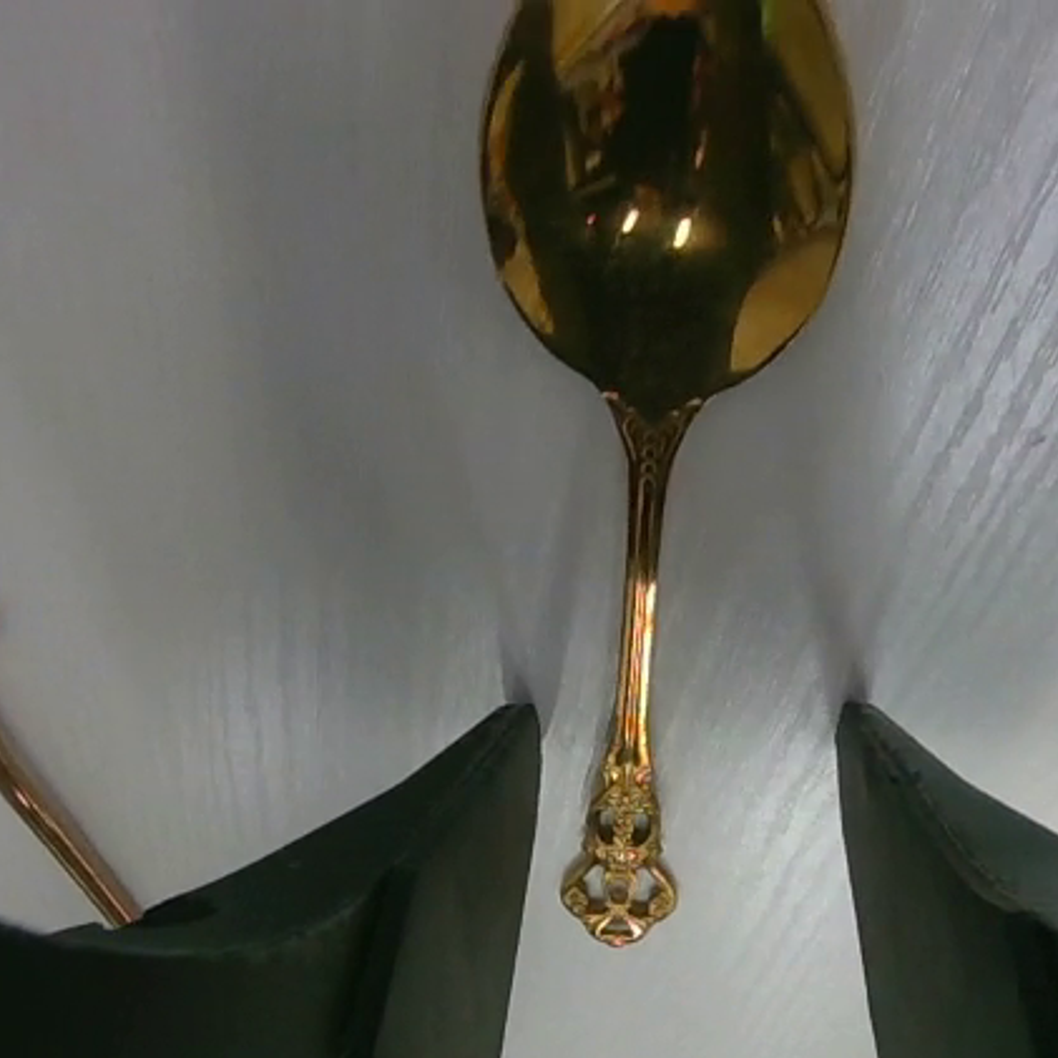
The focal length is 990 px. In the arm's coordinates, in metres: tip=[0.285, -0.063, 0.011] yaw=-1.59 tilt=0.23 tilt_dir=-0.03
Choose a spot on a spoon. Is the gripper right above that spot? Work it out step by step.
Spoon: pixel (662, 136)
Going straight down, the gripper lands at: (685, 731)
Error right in the image ≈ -0.001 m
Error up in the image ≈ 0.086 m
Image right, in the arm's axes = (cos(yaw), sin(yaw)) = (cos(-1.59), sin(-1.59)) = (-0.019, -1.000)
Image up, in the arm's axes = (-sin(yaw), cos(yaw)) = (1.000, -0.019)
Move = error right × image right + error up × image up = -0.001 × (-0.019, -1.000) + 0.086 × (1.000, -0.019) = (0.086, -0.001) m
Goal = tip + move = (0.285, -0.063) + (0.086, -0.001) = (0.371, -0.064) m
Length of the move = √(0.086² + (-0.001)²) = 0.086 m
Lined up (within 0.02 m)? 0.086 ≥ 0.02, so no
